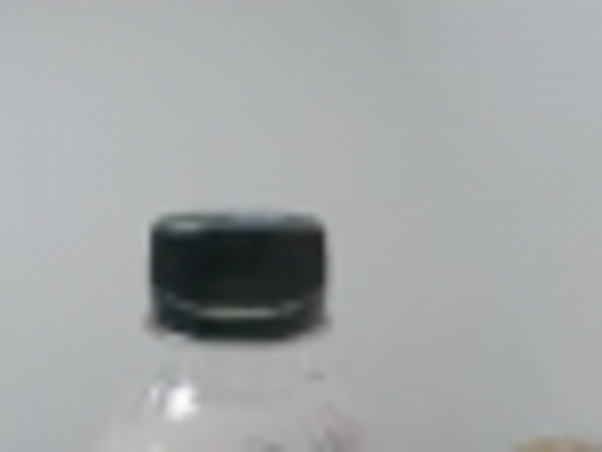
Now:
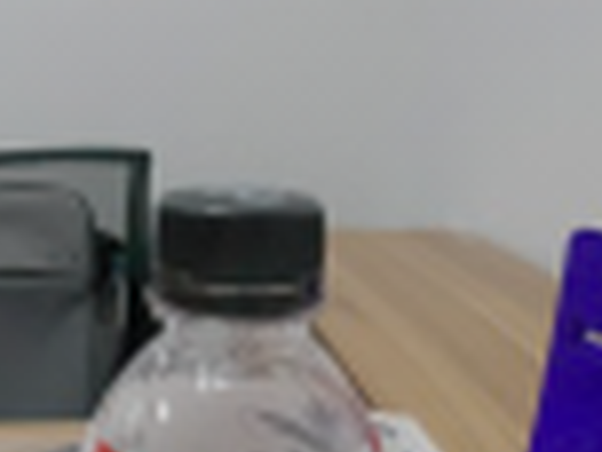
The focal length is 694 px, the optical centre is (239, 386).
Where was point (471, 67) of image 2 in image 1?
[523, 282]
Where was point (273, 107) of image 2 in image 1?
[354, 372]
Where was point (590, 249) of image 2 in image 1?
out of view
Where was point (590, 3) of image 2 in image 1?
out of view
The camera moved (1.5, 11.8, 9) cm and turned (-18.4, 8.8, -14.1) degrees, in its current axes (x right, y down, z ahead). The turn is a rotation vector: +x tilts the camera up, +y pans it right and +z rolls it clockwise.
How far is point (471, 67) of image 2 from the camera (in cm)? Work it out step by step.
Same point in image 1: (523, 282)
Lens distortion: too large to triangulate
Depth ≈ 122.6 cm
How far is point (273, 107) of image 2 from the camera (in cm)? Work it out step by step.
Same point in image 1: (354, 372)
Lens distortion: too large to triangulate
Depth ≈ 145.6 cm
